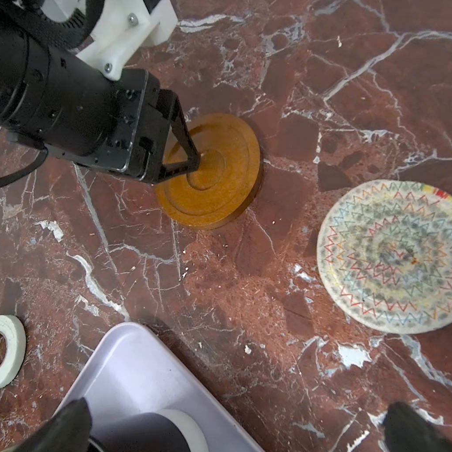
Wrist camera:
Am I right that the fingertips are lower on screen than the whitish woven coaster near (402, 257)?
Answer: yes
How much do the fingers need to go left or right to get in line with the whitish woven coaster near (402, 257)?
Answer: right by 12.2 cm
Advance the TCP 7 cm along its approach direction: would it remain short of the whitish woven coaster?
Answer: yes
